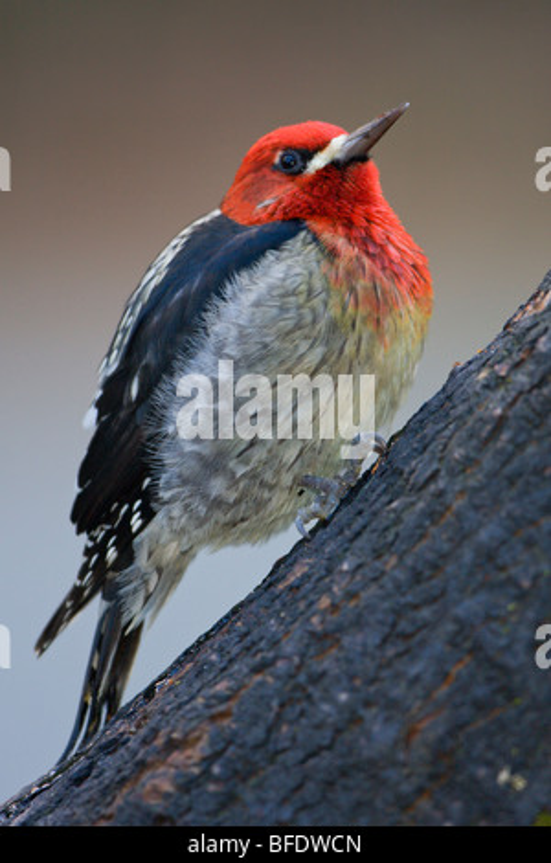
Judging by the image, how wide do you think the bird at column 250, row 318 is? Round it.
about 8cm

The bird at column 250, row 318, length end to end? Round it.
about 20cm

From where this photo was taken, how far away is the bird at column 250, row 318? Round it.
about 38cm

